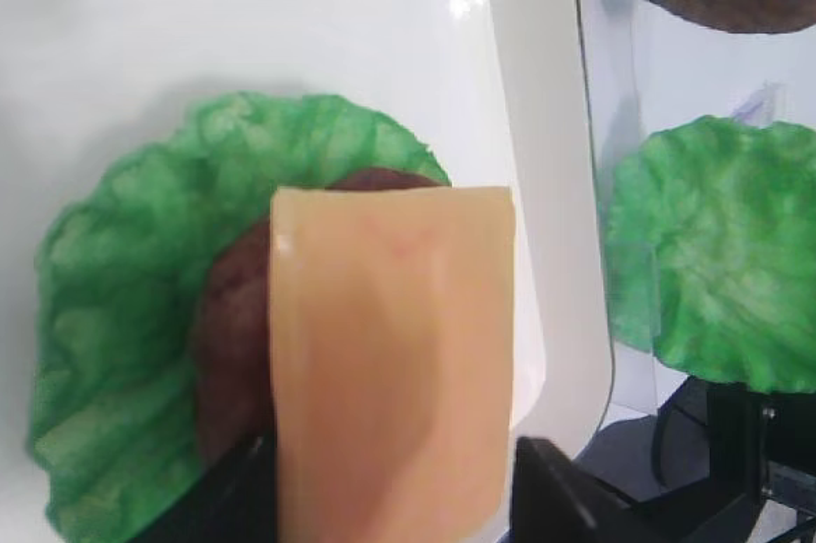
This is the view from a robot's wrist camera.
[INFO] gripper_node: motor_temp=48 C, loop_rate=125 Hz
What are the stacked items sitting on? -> A white tray or plate
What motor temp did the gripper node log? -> 48 C
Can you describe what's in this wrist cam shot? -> A dark gripper holds a yellow-orange cheese-like slice over a brown patty and green lettuce on a white tray, with another lettuce piece and part of a brown item off to the right.
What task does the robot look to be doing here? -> It seems to be assembling a toy burger by stacking the pieces.
